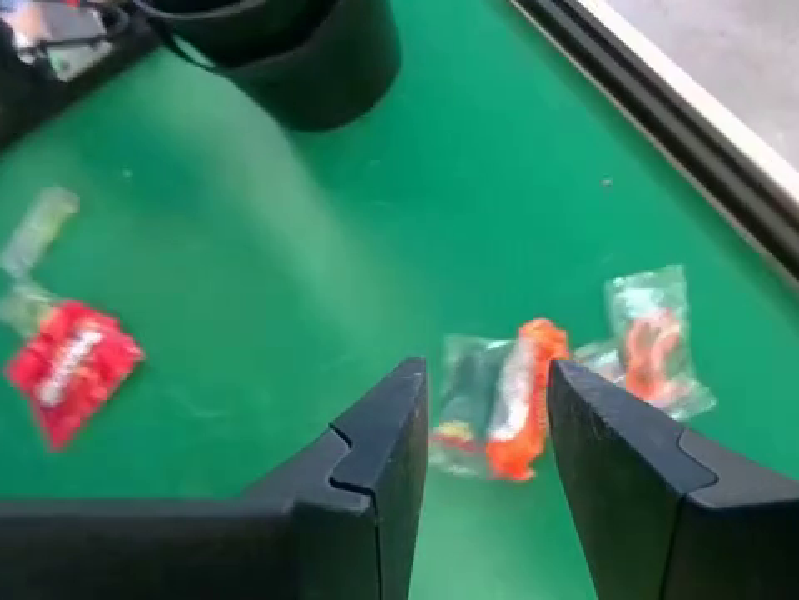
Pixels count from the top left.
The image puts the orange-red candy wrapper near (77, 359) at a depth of 35 centimeters.
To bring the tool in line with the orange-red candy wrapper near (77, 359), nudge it left.
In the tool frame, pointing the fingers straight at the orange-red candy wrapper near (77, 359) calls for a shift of 25 centimeters to the left and 11 centimeters down.
